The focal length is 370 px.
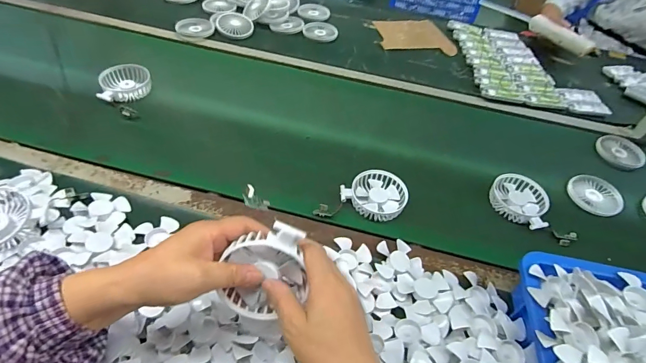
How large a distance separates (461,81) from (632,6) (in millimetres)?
686

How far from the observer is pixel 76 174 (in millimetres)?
589

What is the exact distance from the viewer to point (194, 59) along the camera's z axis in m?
0.86

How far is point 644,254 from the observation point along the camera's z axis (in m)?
0.61

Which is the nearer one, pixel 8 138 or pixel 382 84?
pixel 8 138

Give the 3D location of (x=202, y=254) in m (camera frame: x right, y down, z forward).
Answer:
(-0.104, 0.063, 0.322)

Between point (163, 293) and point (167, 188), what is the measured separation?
1.053 ft

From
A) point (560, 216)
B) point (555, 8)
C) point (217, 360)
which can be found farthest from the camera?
point (555, 8)

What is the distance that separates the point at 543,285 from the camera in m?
0.45

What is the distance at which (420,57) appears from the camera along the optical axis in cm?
96.2

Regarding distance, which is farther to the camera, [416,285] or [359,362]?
[416,285]

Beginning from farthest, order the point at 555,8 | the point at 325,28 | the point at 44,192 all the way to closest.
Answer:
the point at 555,8
the point at 325,28
the point at 44,192

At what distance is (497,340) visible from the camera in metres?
0.43

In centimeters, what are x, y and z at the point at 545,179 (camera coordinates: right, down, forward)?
(41.2, -0.4, 69.1)

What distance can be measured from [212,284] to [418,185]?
17.42 inches

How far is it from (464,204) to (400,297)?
0.23m

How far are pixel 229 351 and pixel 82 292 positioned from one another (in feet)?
0.55

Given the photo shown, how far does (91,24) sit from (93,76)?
26.8 cm

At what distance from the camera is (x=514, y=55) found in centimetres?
100.8

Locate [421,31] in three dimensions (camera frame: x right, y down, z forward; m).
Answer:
(0.286, -0.433, 1.082)

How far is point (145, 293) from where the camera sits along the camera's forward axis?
303mm

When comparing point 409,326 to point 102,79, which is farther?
point 102,79

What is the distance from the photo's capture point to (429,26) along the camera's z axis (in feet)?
3.65
